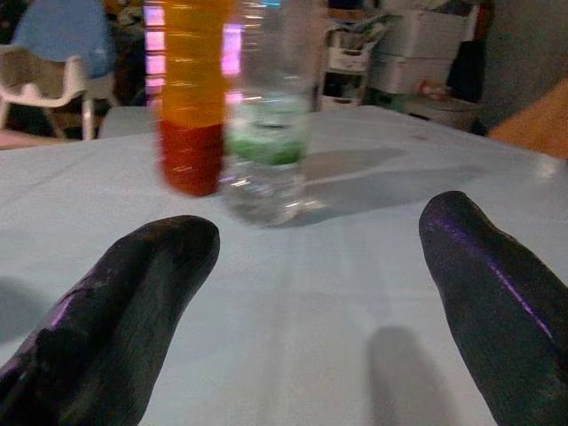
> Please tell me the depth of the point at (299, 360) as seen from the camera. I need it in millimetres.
167 mm
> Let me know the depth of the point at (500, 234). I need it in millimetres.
77 mm
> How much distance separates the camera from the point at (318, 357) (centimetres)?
16.9 cm
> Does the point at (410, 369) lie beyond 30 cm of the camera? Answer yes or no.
no
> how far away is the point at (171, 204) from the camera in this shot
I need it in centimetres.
28.3 cm
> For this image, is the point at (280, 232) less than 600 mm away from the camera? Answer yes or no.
yes
